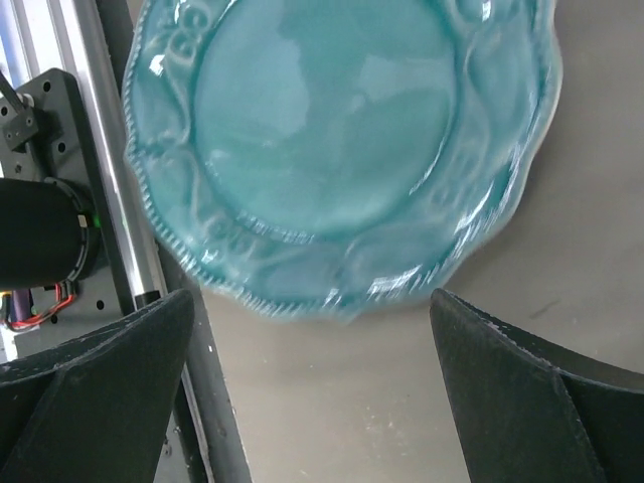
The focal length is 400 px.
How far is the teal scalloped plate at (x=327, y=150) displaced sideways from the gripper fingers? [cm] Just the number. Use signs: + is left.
-0.7

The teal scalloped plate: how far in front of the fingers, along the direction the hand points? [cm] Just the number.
7.7

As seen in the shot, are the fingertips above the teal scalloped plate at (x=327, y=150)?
no

